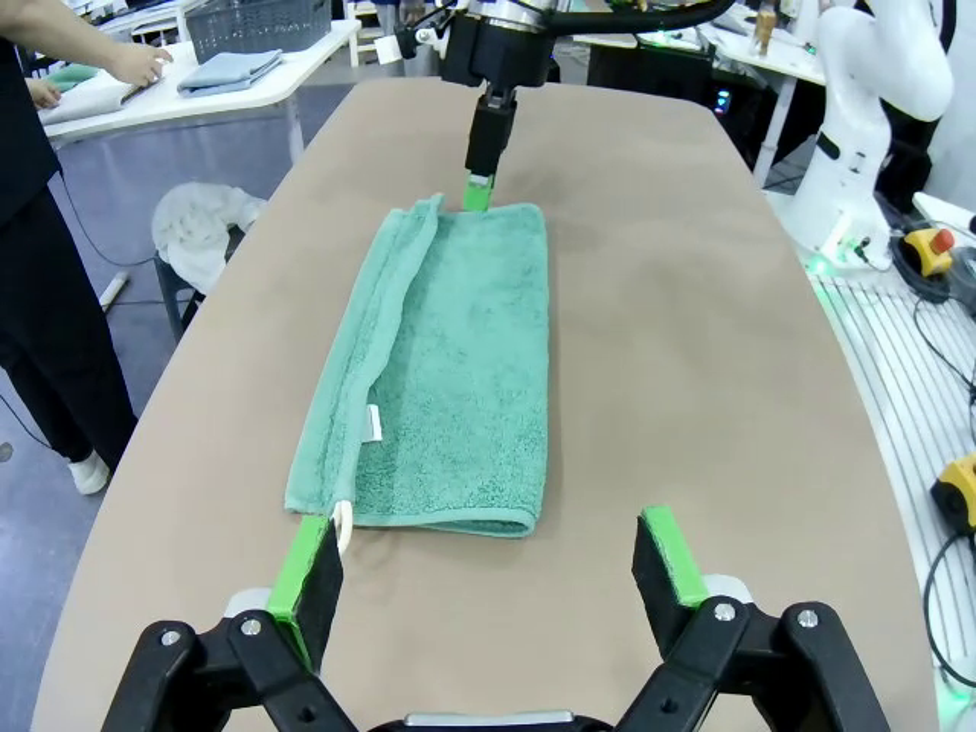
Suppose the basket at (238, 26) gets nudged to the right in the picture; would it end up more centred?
yes
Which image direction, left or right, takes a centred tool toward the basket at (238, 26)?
left
